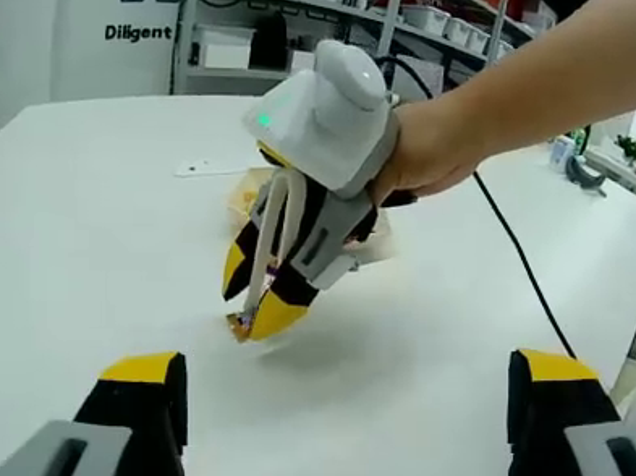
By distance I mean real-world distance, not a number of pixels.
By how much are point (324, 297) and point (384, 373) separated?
0.101 meters

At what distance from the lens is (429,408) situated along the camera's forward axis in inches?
9.39

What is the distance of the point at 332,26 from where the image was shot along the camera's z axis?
266.3 centimetres

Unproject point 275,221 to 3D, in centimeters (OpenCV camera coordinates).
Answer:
(-3.1, -1.2, 25.1)

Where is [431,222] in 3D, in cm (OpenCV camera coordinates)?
(17.5, -2.2, 51.0)

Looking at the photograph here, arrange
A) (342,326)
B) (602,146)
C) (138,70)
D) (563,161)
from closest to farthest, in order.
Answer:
1. (342,326)
2. (563,161)
3. (138,70)
4. (602,146)

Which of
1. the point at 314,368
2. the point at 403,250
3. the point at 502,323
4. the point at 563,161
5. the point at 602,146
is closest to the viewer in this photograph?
the point at 314,368

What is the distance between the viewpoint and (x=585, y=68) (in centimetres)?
15.6

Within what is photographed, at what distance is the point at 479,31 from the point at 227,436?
3862 millimetres

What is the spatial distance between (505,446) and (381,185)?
0.760ft

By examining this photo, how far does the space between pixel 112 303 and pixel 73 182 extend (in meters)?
0.277

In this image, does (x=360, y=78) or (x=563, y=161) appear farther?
(x=563, y=161)

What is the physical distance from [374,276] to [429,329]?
90 mm

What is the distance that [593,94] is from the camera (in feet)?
0.536

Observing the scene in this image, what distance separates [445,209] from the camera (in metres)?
0.566

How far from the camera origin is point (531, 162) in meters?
1.091

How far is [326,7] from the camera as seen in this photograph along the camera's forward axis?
1.965 meters

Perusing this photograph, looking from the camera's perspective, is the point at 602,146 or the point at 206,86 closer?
the point at 206,86

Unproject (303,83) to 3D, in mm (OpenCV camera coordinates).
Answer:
(-9, -88, 181)

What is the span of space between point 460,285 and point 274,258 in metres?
0.239

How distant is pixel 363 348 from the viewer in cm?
28.7

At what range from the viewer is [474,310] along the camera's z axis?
0.349 meters

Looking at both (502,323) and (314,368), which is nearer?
(314,368)
